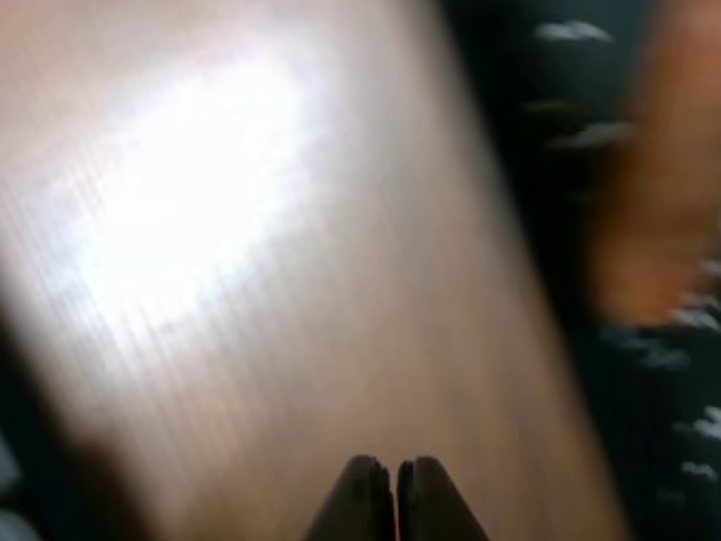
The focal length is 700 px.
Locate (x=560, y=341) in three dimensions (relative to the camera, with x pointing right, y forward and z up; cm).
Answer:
(4.8, 16.6, -1.7)

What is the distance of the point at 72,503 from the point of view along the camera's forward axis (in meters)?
0.197

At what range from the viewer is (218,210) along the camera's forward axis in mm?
171

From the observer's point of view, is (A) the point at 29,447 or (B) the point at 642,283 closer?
(B) the point at 642,283

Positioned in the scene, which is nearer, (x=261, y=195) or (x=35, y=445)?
(x=261, y=195)

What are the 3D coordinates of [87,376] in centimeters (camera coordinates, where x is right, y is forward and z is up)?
(-7.5, 19.5, -2.9)

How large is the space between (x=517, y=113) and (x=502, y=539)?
116 millimetres

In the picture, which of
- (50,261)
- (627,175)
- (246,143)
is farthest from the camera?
(50,261)

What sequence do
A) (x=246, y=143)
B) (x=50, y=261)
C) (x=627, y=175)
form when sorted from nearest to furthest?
(x=627, y=175) → (x=246, y=143) → (x=50, y=261)

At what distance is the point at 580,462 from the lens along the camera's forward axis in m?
0.178

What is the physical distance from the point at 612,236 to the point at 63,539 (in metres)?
0.160

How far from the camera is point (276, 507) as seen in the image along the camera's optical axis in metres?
0.201

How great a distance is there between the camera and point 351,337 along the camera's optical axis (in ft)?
0.580

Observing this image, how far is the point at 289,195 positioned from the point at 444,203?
0.037 metres

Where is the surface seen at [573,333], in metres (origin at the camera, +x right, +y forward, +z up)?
(0.051, 0.165, -0.015)

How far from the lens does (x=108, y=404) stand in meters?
0.197

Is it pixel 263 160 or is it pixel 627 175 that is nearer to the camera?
pixel 627 175

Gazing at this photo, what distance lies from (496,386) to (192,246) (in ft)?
0.273

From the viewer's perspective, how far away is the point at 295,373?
0.603ft

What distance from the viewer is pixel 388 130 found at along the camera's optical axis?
15.6cm

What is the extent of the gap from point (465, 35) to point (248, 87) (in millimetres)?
50

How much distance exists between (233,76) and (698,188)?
100 millimetres

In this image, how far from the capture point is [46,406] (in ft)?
0.645
